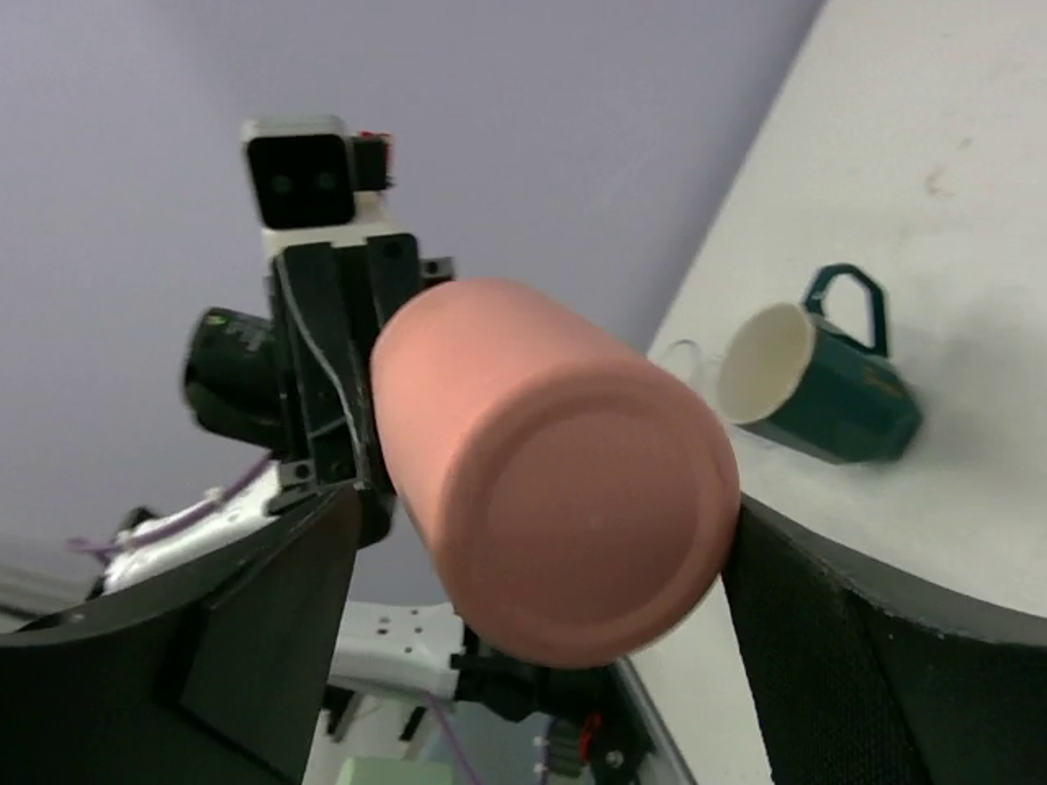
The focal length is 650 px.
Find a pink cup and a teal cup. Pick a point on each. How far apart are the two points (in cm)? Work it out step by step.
Pink cup: at (565, 478), depth ≈ 11.4 cm
Teal cup: at (823, 393), depth ≈ 36.5 cm
Offset across the image ≈ 16.0 cm
Depth offset = 36.5 - 11.4 = 25.1 cm
Straight-line distance = √(offset across the image² + depth offset²) = √(16.0² + 25.1²) = 29.8 cm
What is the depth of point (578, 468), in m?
0.114
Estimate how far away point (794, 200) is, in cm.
62.5
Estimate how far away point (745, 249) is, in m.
0.674
